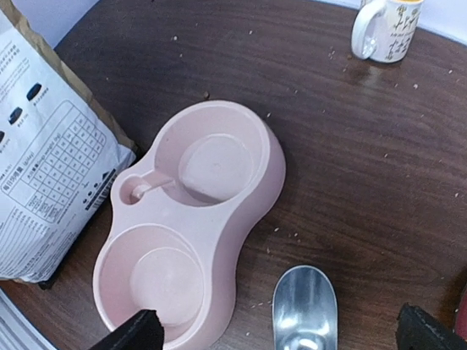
Input: how far ahead along the gripper direction is the bag at (x=64, y=148)
A rough figure will do. Don't use digits.
Output: Sixteen centimetres.
Input: how far ahead along the gripper direction is the metal spoon
A rough figure will do. Don't use digits.
Output: Ten centimetres.
Input: how far ahead along the gripper direction is the pink plastic double bowl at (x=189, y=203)
A rough figure will do. Don't use digits.
Output: Nineteen centimetres.
Input: To aim at the bag at (x=64, y=148), where should the TCP go, across and up or down? A rough figure will do. Don't use digits.
Output: Left by twenty-one centimetres / up by two centimetres.
Input: How far do I need to slide sideways to line up with the pink plastic double bowl? A rough figure will do. Don't use digits.
Output: Left by nine centimetres.
